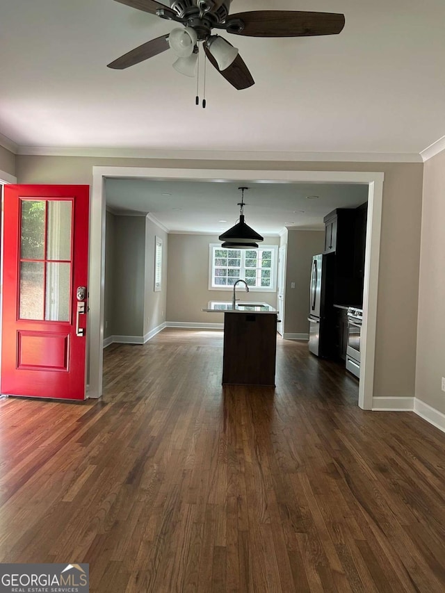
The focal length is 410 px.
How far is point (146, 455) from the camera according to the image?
2842 millimetres

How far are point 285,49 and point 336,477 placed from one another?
8.40ft

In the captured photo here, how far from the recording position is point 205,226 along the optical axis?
9.22 meters

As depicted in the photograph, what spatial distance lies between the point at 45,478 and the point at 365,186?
4.39 m

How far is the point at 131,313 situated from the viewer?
7.67m

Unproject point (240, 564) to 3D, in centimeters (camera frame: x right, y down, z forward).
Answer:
(8, 117, 176)

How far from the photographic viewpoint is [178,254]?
1046 centimetres

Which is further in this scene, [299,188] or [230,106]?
[299,188]

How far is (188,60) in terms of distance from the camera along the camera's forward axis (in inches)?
71.7

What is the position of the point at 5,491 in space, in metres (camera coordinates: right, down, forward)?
(-1.23, 1.10, 2.29)

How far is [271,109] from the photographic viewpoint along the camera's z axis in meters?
2.99

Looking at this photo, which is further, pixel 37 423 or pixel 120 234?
pixel 120 234

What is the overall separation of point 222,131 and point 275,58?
1.22 meters

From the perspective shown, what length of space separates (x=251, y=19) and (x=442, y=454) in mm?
3080

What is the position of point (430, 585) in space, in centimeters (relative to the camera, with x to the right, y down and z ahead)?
(86, 120, 168)

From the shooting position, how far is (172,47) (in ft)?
5.49

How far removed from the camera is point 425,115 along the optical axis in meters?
3.01

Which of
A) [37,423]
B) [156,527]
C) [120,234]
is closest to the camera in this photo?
[156,527]

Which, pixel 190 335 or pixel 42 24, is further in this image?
pixel 190 335

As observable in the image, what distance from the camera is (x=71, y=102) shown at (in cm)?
301

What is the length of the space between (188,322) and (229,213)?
3.98 m

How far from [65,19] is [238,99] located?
1218 millimetres

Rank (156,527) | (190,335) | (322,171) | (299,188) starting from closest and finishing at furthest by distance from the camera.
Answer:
(156,527), (322,171), (299,188), (190,335)
